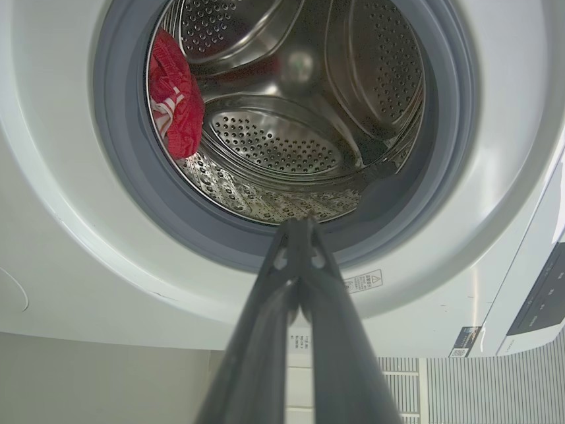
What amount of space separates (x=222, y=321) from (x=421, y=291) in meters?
0.249

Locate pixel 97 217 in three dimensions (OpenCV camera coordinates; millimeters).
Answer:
(-207, 6, 378)

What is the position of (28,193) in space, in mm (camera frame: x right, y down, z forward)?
(-260, -19, 345)

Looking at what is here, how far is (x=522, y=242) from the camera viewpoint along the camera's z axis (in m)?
0.318

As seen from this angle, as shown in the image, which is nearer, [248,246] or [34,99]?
[34,99]

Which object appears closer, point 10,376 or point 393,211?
point 393,211

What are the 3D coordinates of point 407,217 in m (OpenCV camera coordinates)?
(0.130, 0.006, 0.331)

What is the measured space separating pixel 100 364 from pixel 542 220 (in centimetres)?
92.8

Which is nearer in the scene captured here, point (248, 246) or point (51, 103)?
point (51, 103)

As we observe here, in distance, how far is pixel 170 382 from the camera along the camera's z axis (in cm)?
115.7

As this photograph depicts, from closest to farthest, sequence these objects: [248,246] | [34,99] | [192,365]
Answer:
[34,99]
[248,246]
[192,365]

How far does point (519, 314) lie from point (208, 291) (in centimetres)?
39.2

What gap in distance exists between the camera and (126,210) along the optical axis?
0.371 meters

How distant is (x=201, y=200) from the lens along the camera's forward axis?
16.68 inches

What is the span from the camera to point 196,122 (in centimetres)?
45.7

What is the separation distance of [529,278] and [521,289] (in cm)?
1.7

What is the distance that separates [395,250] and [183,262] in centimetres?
25.2

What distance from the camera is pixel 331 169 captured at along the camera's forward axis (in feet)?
2.468

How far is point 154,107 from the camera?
400 mm

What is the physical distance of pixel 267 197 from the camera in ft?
2.346

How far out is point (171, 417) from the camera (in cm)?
116.8

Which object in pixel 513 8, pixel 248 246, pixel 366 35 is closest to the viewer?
pixel 513 8

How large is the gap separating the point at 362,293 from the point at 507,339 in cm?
20.8
